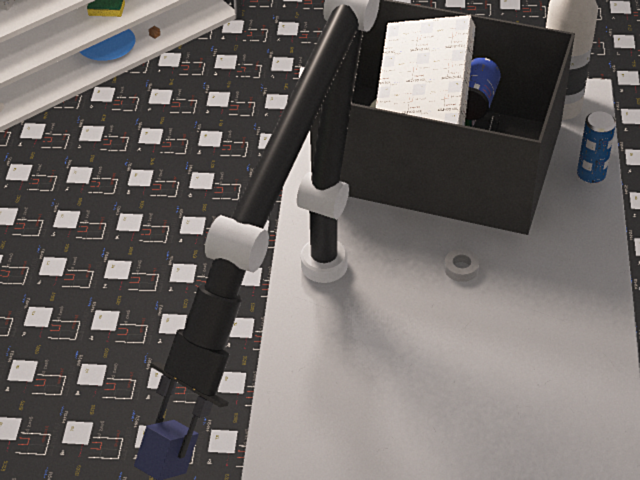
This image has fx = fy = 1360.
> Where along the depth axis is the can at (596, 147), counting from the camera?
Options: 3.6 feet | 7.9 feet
7.9 feet
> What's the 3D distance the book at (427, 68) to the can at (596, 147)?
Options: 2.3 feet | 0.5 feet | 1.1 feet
1.1 feet
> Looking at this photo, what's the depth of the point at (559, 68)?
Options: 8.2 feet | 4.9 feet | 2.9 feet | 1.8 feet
8.2 feet
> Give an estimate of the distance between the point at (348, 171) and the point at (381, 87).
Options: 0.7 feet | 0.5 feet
0.5 feet
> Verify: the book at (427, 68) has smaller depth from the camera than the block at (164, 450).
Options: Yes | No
No
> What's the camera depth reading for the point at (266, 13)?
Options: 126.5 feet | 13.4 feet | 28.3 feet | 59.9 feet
13.4 feet
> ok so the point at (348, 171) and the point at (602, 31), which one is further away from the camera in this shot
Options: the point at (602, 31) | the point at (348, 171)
the point at (602, 31)
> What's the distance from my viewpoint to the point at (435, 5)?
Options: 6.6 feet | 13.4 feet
13.4 feet
